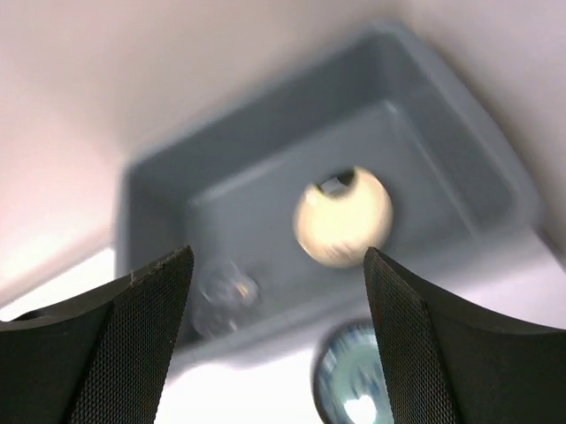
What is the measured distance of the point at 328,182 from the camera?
1.745 feet

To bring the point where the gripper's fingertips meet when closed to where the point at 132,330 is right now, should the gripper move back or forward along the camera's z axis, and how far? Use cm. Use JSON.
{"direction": "back", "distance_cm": 5.5}

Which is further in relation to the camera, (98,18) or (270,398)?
(270,398)

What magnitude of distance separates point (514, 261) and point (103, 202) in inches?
26.73

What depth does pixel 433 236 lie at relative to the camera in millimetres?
459

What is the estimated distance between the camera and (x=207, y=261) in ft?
1.935

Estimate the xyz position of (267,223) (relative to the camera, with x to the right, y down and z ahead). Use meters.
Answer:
(-0.038, 0.024, 0.573)

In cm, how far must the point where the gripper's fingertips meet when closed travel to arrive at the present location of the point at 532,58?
32.0

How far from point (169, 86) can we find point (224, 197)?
0.212m

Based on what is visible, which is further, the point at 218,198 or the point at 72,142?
the point at 218,198

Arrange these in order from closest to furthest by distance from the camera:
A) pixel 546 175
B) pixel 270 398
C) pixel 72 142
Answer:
pixel 546 175, pixel 270 398, pixel 72 142

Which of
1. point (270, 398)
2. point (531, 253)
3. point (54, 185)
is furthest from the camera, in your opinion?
point (54, 185)

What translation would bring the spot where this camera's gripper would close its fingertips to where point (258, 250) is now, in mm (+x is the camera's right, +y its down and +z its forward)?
(-46, 47, 409)

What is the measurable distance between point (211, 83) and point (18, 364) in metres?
0.521

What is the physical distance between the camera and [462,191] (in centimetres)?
44.9

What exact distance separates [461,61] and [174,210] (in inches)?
20.24

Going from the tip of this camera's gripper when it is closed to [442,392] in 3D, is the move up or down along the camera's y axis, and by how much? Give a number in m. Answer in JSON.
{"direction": "down", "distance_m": 0.019}

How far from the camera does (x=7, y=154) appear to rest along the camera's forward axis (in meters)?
0.507

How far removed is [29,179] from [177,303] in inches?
22.92

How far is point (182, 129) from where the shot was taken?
1.773 ft

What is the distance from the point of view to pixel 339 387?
0.434 metres

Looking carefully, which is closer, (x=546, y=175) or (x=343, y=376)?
(x=546, y=175)

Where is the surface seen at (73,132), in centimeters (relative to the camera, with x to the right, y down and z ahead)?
(-32.5, -11.6, 51.4)

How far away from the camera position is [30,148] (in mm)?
512

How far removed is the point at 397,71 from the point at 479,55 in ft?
0.410

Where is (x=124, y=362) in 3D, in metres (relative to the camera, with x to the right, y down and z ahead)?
(-0.043, 0.040, 0.090)

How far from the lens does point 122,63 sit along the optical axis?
453 mm
